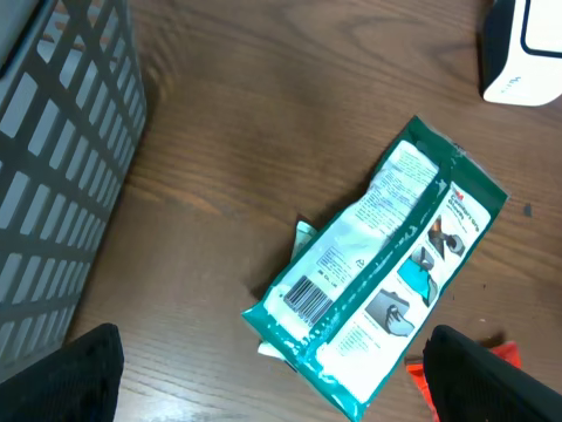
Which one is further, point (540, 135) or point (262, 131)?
point (540, 135)

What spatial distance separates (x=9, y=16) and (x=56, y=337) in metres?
0.240

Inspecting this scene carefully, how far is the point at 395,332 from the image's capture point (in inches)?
13.93

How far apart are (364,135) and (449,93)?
121mm

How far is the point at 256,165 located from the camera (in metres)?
0.406

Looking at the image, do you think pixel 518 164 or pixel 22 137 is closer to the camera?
pixel 22 137

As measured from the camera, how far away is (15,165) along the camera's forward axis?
16.1cm

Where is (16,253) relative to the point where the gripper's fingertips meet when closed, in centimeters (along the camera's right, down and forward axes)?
(-12.8, -1.3, 8.9)

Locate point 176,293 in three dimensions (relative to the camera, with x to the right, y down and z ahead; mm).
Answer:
(-103, 81, 371)

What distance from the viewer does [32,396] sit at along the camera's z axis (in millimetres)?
63

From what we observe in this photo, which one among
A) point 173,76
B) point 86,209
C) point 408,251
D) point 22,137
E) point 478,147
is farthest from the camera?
point 478,147

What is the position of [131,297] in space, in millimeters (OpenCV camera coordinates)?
(-145, 84, 365)

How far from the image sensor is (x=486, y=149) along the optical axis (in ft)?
1.463

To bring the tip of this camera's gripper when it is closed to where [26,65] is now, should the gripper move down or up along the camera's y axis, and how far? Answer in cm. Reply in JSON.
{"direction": "up", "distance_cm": 9.0}

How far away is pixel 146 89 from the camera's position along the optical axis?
0.407m

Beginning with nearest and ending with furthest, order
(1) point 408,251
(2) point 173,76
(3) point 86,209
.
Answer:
(3) point 86,209
(1) point 408,251
(2) point 173,76

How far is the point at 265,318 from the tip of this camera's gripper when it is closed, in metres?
0.251

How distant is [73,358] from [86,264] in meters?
0.259

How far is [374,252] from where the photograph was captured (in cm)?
36.2

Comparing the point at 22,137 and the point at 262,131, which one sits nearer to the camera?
the point at 22,137

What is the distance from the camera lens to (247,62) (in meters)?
0.429

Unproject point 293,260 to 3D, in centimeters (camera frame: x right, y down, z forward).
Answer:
(1.1, 4.7, 35.8)

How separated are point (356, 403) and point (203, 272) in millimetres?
186

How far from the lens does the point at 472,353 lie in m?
0.076

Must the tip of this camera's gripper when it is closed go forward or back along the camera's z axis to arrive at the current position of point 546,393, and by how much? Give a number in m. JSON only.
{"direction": "back", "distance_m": 0.033}

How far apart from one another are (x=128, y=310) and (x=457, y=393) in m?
0.342

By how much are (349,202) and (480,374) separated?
1.129 feet
